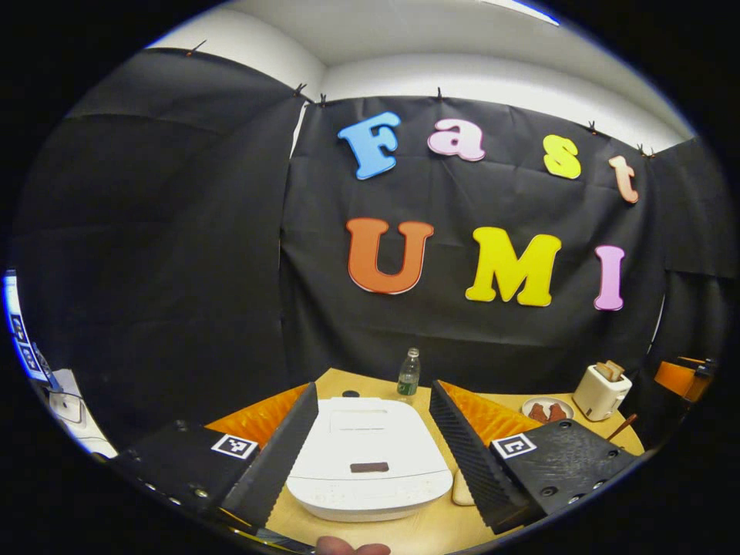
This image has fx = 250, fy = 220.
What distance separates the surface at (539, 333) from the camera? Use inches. Maybe 28.4 inches.
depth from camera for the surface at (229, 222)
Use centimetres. 68.6 centimetres or so.
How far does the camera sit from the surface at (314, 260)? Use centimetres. 89.9 centimetres or so.
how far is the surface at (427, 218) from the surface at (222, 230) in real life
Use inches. approx 27.2 inches
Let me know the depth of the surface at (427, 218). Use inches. It's about 32.3 inches away.
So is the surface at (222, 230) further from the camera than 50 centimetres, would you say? Yes
